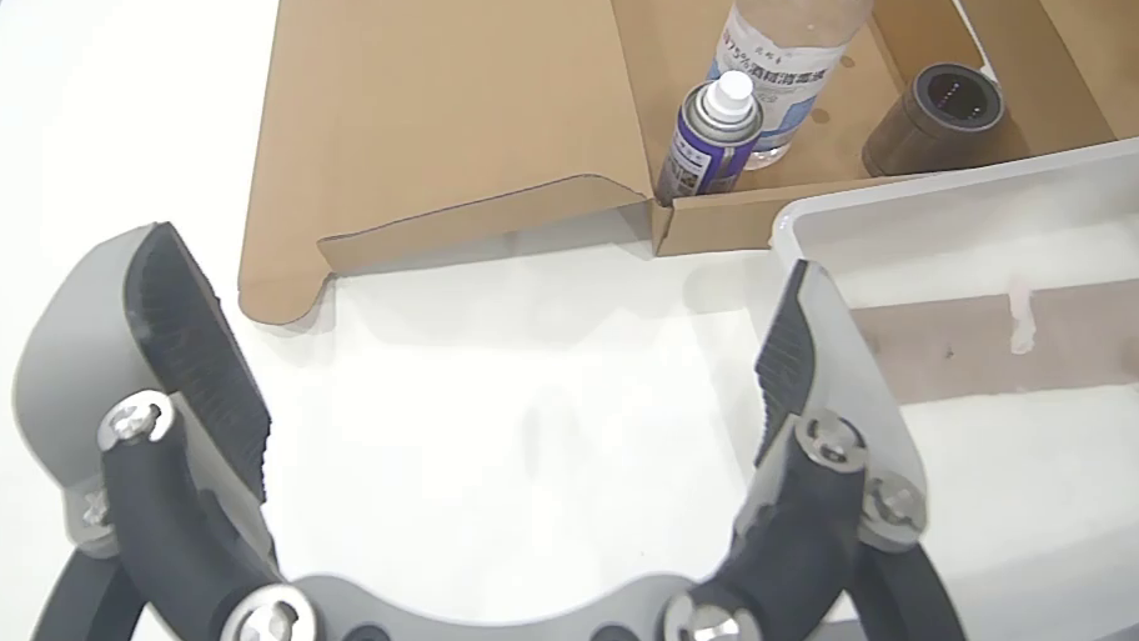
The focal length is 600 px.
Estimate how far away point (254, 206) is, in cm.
42.0
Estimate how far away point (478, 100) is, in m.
0.400
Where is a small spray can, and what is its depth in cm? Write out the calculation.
Location: (721, 116)
Endpoints: (675, 130), (749, 152)
Size in pixels = √((749 − 675)² + (152 − 130)²) = 77 px
True size ≈ 4.0 cm
Depth = focal length × true size / size in pixels = 600 × 4.0 / 77 = 31.2 cm
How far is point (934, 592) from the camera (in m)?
0.075
